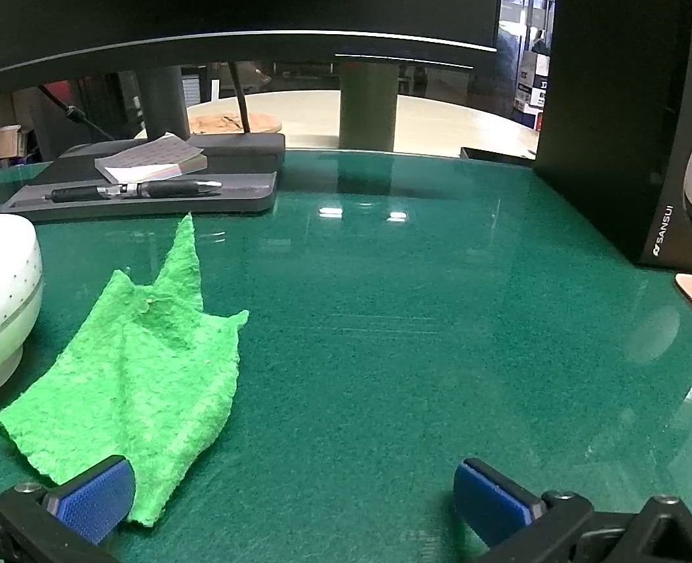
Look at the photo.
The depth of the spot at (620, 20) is twenty-eight centimetres.
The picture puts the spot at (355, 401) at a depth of eighteen centimetres.
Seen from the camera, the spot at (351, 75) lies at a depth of fifty-six centimetres.
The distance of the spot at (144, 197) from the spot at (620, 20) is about thirty-seven centimetres.
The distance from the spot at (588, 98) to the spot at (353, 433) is thirty-four centimetres.
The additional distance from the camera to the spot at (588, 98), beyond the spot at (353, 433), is eighteen centimetres.
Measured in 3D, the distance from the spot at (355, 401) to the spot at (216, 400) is six centimetres.
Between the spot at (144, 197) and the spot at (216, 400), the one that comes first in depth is the spot at (216, 400).
